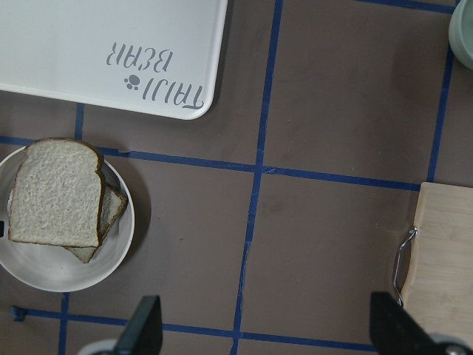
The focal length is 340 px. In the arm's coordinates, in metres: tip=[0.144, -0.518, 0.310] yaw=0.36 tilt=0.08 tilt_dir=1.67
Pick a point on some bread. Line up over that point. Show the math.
Bread: pixel (60, 181)
Where the gripper would land: (243, 211)
Gap right in the image ≈ -0.228 m
Gap up in the image ≈ 0.048 m
Image right, in the arm's axes = (cos(yaw), sin(yaw)) = (cos(0.36), sin(0.36)) = (0.936, 0.352)
Image up, in the arm's axes = (-sin(yaw), cos(yaw)) = (-0.352, 0.936)
Move = gap right × image right + gap up × image up = -0.228 × (0.936, 0.352) + 0.048 × (-0.352, 0.936) = (-0.230, -0.035) m
Goal = tip + move = (0.144, -0.518) + (-0.230, -0.035) = (-0.086, -0.553) m
Length of the move = √((-0.230)² + (-0.035)²) = 0.233 m
Lined up to begin with (within 0.02 m)? 0.233 ≥ 0.02, so no
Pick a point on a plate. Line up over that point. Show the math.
Plate: pixel (46, 268)
Where the gripper would land: (243, 211)
Gap right in the image ≈ -0.272 m
Gap up in the image ≈ -0.072 m
Image right, in the arm's axes = (cos(yaw), sin(yaw)) = (cos(0.36), sin(0.36)) = (0.936, 0.352)
Image up, in the arm's axes = (-sin(yaw), cos(yaw)) = (-0.352, 0.936)
Move = gap right × image right + gap up × image up = -0.272 × (0.936, 0.352) + (-0.072) × (-0.352, 0.936) = (-0.229, -0.163) m
Goal = tip + move = (0.144, -0.518) + (-0.229, -0.163) = (-0.085, -0.681) m
Length of the move = √((-0.229)² + (-0.163)²) = 0.281 m
Lined up to begin with (within 0.02 m)? 0.281 ≥ 0.02, so no
